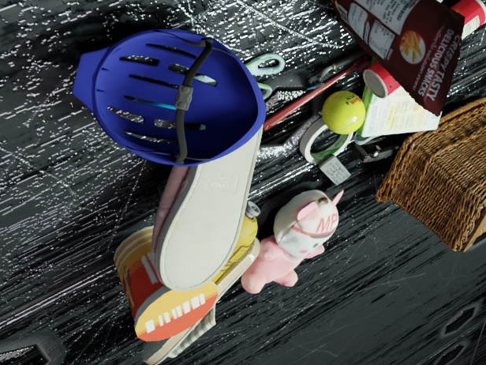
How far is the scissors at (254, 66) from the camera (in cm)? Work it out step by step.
Edges: (202, 81), (282, 56)
True span across the line of sight ≈ 10.9 cm
Span in the image = √((282 − 202)² + (81 − 56)²) = 84 px
Focal length ≈ 720 px
Distance = focal length × true span / span in the image = 720 × 10.9 / 84 = 93.4 cm
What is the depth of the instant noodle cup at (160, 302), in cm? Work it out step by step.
Edges: (116, 249), (198, 321)
True span across the line of sight ≈ 15.9 cm
Span in the image = √((198 − 116)² + (321 − 249)²) = 109 px
Distance = focal length × true span / span in the image = 720 × 15.9 / 109 = 105.0 cm
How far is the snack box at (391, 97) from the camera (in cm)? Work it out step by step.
Edges: (365, 117), (440, 117)
True span across the line of sight ≈ 11.9 cm
Span in the image = 440 − 365 = 75 px
Distance = focal length × true span / span in the image = 720 × 11.9 / 75 = 114.2 cm
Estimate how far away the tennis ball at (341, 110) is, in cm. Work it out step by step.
Edges: (321, 112), (366, 112)
True span across the line of sight ≈ 6.8 cm
Span in the image = 366 − 321 = 45 px
Distance = focal length × true span / span in the image = 720 × 6.8 / 45 = 108.8 cm
